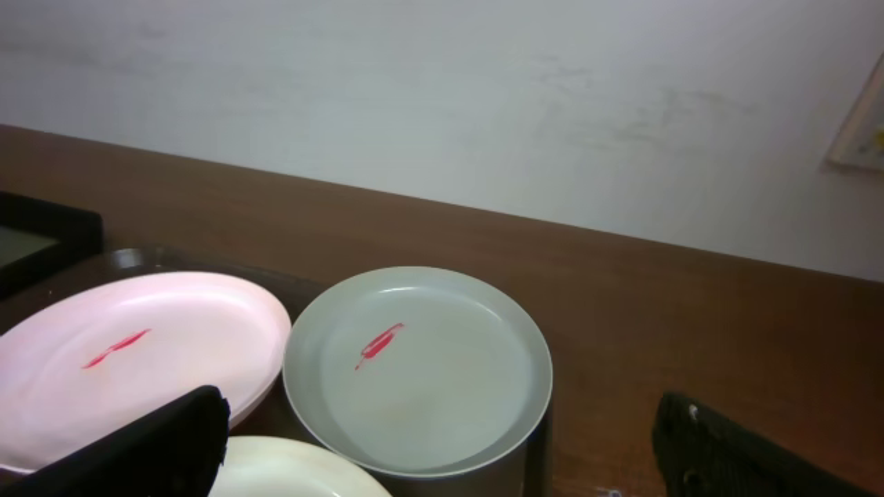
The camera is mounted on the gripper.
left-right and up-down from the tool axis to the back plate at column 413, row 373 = 2 centimeters to the left; 15 centimeters down
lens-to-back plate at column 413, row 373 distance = 33 centimeters
